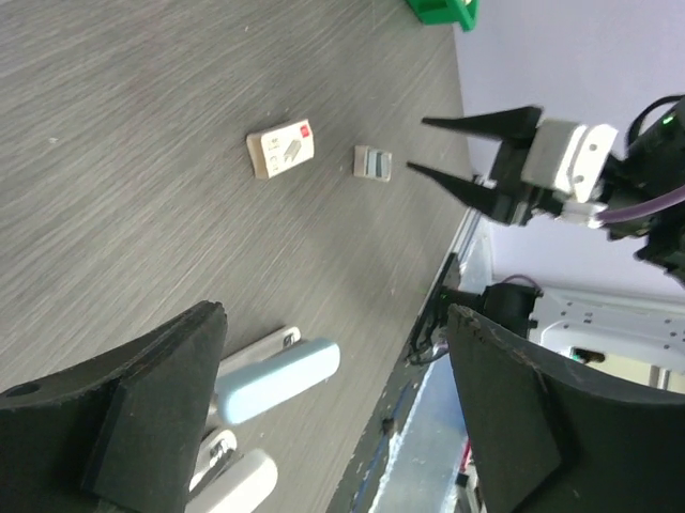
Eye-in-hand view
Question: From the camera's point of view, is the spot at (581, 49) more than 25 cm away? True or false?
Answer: True

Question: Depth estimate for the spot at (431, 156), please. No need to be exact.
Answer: About 60 cm

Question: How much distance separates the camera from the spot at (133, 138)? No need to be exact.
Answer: About 23 cm

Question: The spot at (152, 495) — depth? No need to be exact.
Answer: About 9 cm

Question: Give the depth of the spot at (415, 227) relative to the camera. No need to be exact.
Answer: About 58 cm

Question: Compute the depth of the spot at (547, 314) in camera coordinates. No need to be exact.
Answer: About 57 cm

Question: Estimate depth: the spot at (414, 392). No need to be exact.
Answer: About 63 cm

